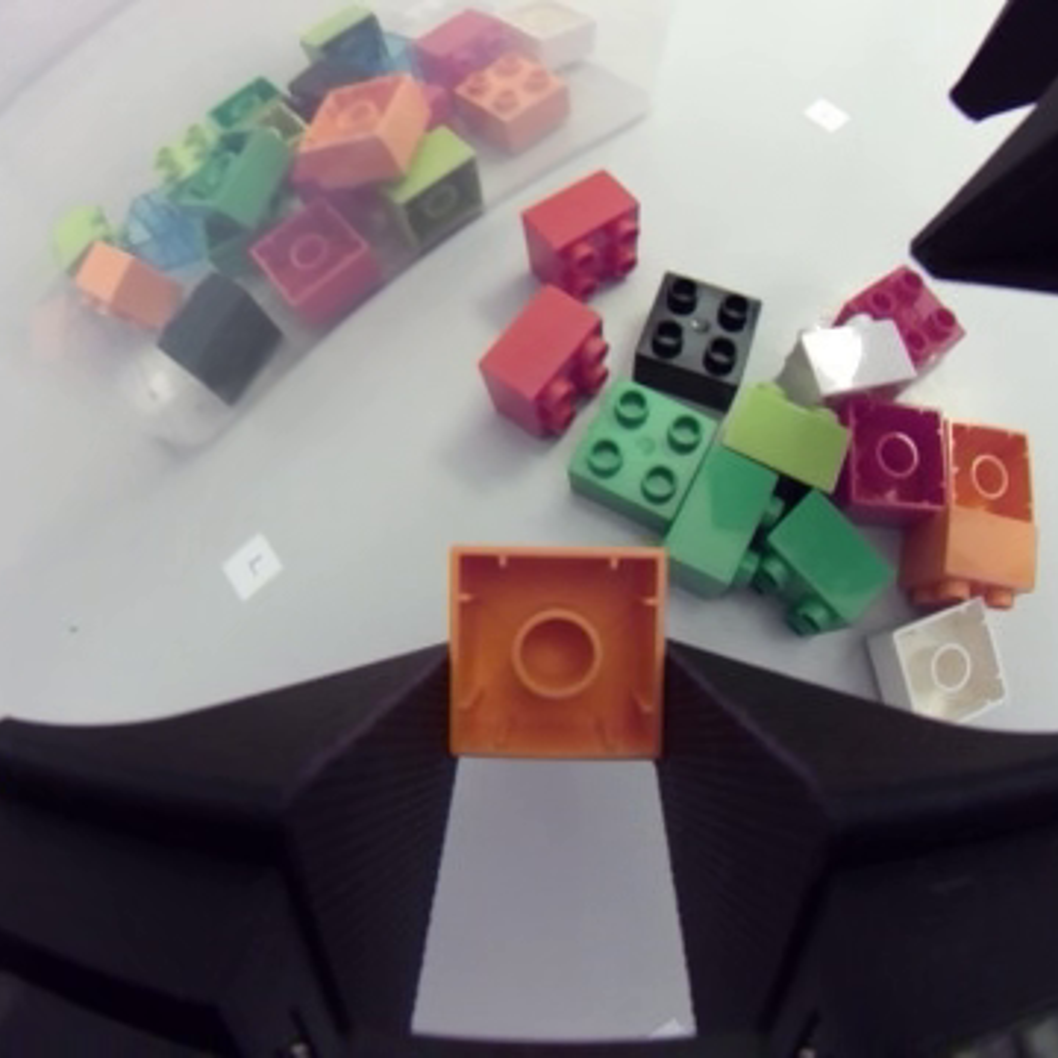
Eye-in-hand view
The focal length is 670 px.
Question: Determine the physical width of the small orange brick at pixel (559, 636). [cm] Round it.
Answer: My estimate is 3 centimeters.

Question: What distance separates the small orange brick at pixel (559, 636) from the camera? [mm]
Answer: Approximately 99 millimeters.

